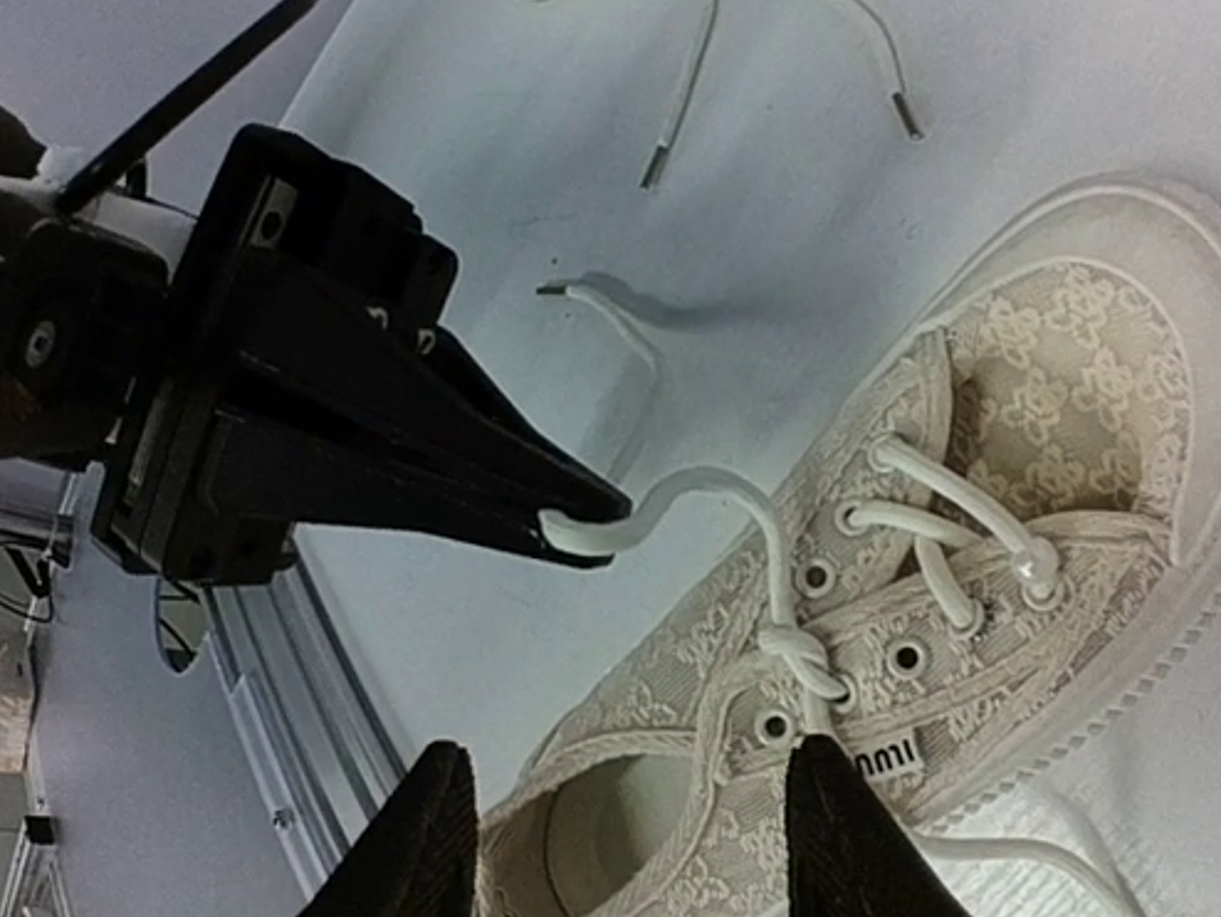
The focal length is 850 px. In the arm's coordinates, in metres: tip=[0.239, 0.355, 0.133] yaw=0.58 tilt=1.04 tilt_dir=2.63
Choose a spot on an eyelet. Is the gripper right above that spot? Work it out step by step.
Eyelet: pixel (774, 725)
Going straight down, the gripper lands at: (908, 726)
Offset right in the image ≈ -0.029 m
Offset up in the image ≈ 0.002 m
Image right, in the arm's axes = (cos(yaw), sin(yaw)) = (cos(0.58), sin(0.58)) = (0.836, 0.548)
Image up, in the arm's axes = (-sin(yaw), cos(yaw)) = (-0.548, 0.836)
Move = offset right × image right + offset up × image up = -0.029 × (0.836, 0.548) + 0.002 × (-0.548, 0.836) = (-0.025, -0.014) m
Target = tip + move = (0.239, 0.355) + (-0.025, -0.014) = (0.214, 0.341) m
Length of the move = √((-0.025)² + (-0.014)²) = 0.029 m
Lined up (within 0.02 m)? 0.029 ≥ 0.02, so no
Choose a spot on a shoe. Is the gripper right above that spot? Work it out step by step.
Shoe: pixel (1120, 414)
Going straight down, the gripper lands at: (908, 726)
Offset right in the image ≈ 0.051 m
Offset up in the image ≈ 0.058 m
Image right, in the arm's axes = (cos(yaw), sin(yaw)) = (cos(0.58), sin(0.58)) = (0.836, 0.548)
Image up, in the arm's axes = (-sin(yaw), cos(yaw)) = (-0.548, 0.836)
Move = offset right × image right + offset up × image up = 0.051 × (0.836, 0.548) + 0.058 × (-0.548, 0.836) = (0.011, 0.076) m
Target = tip + move = (0.239, 0.355) + (0.011, 0.076) = (0.250, 0.431) m
Length of the move = √(0.011² + 0.076²) = 0.077 m
Lined up (within 0.02 m)? 0.077 ≥ 0.02, so no
